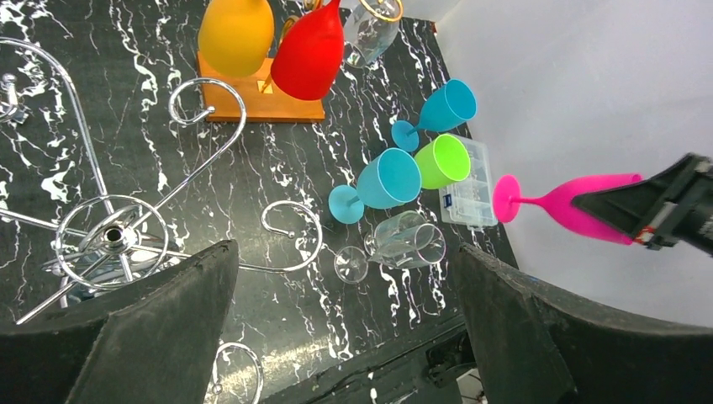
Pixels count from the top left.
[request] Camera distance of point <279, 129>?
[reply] 26 inches
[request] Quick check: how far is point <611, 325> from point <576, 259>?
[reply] 34 inches
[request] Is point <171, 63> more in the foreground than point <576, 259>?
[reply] yes
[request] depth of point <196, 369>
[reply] 4 inches
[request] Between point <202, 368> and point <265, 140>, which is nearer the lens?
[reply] point <202, 368>
